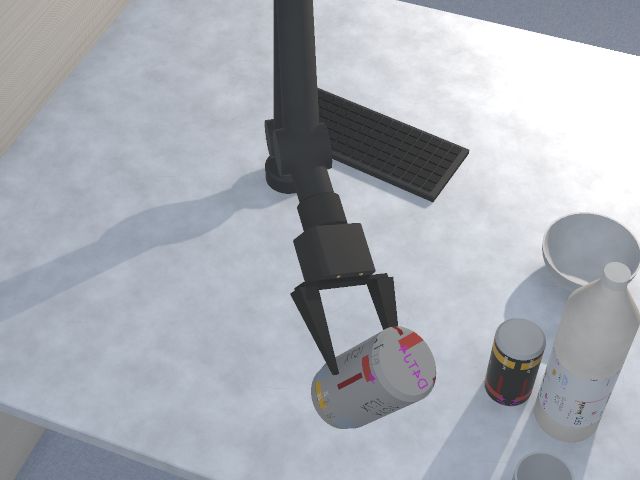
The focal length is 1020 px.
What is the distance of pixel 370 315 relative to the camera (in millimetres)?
1497

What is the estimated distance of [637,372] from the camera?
1434 millimetres

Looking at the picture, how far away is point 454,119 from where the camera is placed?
176.9 cm

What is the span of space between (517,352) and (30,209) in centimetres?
81.0

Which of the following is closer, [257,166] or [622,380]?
[622,380]

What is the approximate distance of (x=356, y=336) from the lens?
1.473 metres

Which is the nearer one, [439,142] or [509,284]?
[509,284]

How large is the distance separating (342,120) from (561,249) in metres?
0.437

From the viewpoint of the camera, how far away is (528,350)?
131.1 centimetres

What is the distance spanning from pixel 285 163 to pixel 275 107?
287mm

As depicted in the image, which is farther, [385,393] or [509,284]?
[509,284]

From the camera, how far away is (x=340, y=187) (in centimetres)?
166.4

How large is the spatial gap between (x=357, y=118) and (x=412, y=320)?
16.50 inches

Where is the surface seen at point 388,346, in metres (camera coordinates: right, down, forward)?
(0.076, 0.119, 1.136)

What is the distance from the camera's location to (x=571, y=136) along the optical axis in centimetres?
174.1

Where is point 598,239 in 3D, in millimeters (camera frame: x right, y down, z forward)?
(427, -1, 1561)

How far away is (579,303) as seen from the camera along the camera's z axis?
3.922 ft
